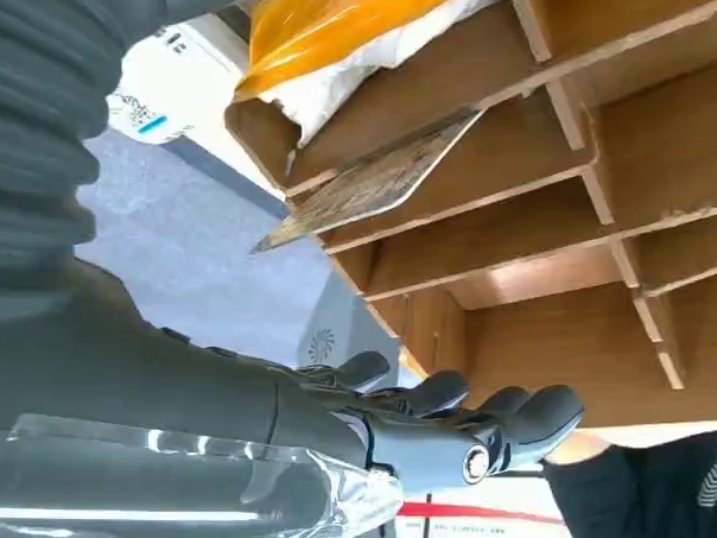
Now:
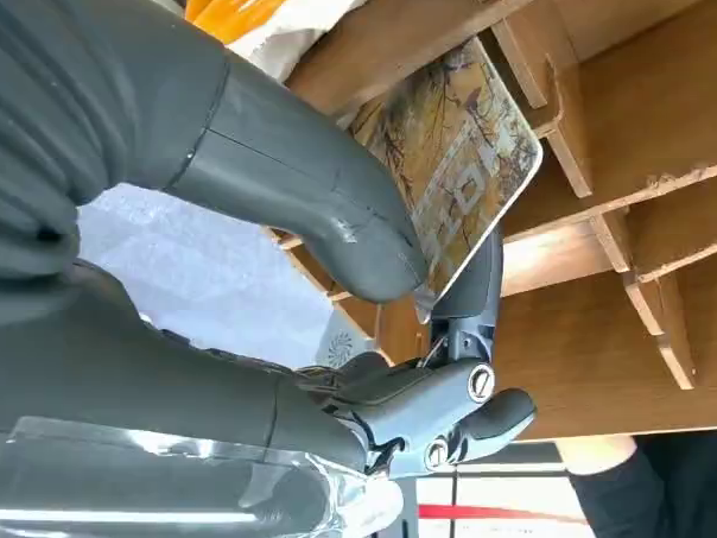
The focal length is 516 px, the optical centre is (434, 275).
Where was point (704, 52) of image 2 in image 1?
[709, 109]
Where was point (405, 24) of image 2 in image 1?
[463, 74]
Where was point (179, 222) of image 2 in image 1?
[161, 213]
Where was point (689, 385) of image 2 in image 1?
[680, 385]
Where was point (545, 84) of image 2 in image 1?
[583, 131]
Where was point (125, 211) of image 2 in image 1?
[103, 201]
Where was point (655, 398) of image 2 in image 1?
[644, 397]
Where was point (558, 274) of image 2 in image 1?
[565, 285]
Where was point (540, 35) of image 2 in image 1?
[577, 89]
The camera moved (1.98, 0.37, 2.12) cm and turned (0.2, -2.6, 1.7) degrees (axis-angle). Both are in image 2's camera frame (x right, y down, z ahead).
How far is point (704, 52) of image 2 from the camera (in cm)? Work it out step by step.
Same point in image 1: (709, 109)
Lens distortion: small
Corrected for the turn = (709, 109) rotated by (-0.2, 2.6, -1.7) degrees = (734, 98)
Parallax in y = 98 - 52 = 46 px
Pixels from centre = 98 - 275 = -177 px
Depth = (focal length * move down - pixels from centre * move ahead) / parallax = (516 * 0.37 - (-177) * 2.12) / 46 = (190.92 - (-375.24)) / 46 = 566.16 / 46 = 12.3 cm
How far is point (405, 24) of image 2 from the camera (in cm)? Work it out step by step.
Same point in image 1: (463, 74)
Lens distortion: small
Corrected for the turn = (463, 74) rotated by (-0.2, 2.6, -1.7) degrees = (481, 74)
Parallax in x = 481 - 405 = 76 px
Pixels from centre = 481 - 434 = 47 px
Depth = (focal length * move right - pixels from centre * move ahead) / parallax = (516 * 1.98 - 47 * 2.12) / 76 = (1021.68 - 99.64) / 76 = 922.04 / 76 = 12.1 cm
